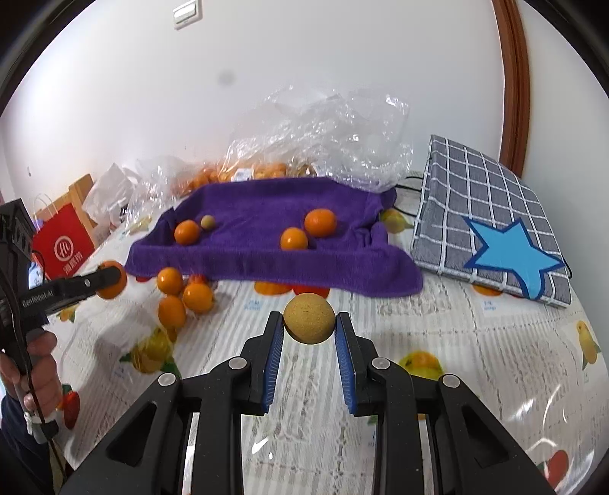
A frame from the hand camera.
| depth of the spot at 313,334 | 10.3 centimetres. |
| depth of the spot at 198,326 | 21.3 centimetres. |
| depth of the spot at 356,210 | 34.2 centimetres. |
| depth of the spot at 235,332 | 20.6 centimetres. |
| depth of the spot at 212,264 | 25.3 centimetres. |
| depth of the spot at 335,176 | 36.6 centimetres. |
